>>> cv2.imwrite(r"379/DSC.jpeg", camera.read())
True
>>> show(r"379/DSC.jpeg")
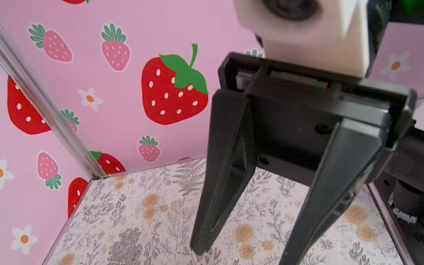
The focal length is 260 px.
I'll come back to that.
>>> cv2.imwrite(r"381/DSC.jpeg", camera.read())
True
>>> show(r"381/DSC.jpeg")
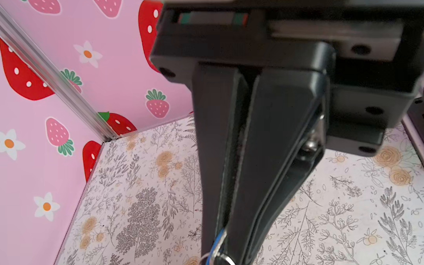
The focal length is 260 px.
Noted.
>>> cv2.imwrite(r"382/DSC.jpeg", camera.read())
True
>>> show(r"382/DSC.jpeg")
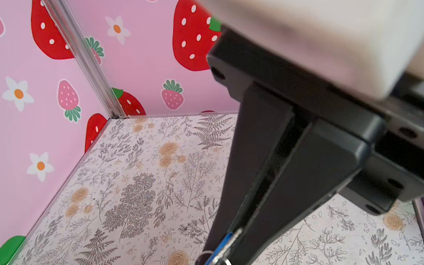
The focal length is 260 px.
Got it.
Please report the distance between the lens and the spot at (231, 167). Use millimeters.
104 millimetres
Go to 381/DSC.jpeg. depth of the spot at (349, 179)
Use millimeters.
407 millimetres
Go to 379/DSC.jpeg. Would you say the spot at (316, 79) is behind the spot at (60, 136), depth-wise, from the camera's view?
no
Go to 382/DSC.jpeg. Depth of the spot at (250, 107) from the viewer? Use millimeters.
103 millimetres
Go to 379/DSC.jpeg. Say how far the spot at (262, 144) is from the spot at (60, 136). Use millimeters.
754 millimetres
